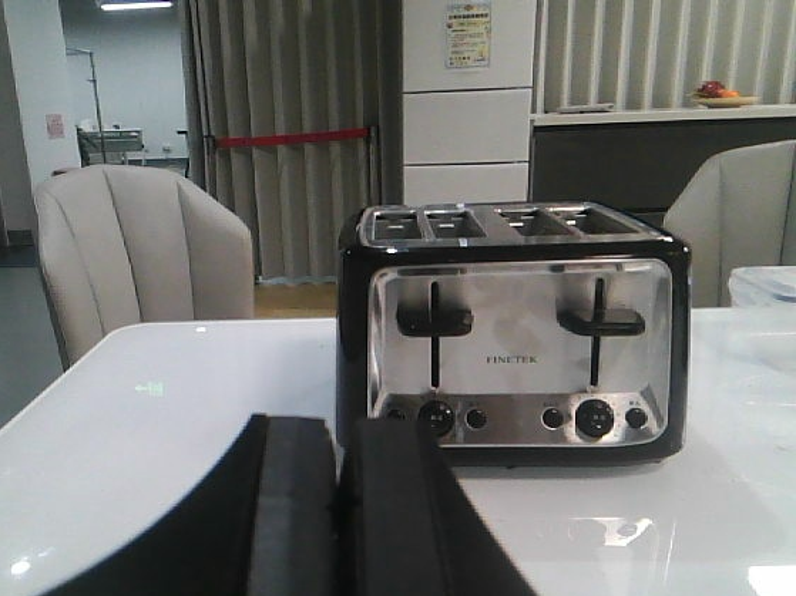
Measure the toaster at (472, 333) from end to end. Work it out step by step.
Real size ≈ 24.9 cm
Endpoints: (338, 333), (688, 333)
Size in the image = 688 - 338 = 350 px
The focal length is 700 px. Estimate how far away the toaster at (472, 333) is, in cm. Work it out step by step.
Distance from the camera = focal length × real size / size in the image = 700 × 24.9 / 350 = 49.8 cm
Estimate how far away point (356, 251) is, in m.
0.514
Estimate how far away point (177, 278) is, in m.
1.667
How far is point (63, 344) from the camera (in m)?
1.444
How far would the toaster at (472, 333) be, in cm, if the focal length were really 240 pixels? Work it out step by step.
Distance from the camera = focal length × real size / size in the image = 240 × 24.9 / 350 = 17.1 cm
